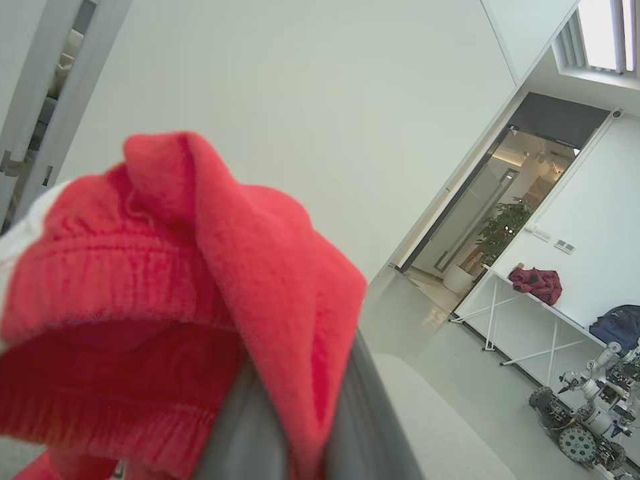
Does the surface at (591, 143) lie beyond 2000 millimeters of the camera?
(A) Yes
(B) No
A
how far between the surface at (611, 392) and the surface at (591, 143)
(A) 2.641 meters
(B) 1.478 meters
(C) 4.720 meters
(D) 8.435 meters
A
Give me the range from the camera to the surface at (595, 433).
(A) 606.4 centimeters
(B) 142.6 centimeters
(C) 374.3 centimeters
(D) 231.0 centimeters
D
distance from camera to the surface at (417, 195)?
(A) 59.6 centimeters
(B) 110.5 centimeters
B
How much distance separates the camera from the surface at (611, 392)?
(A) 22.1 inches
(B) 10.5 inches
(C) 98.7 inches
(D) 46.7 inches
C
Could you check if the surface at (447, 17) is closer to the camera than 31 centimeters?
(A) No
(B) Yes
A
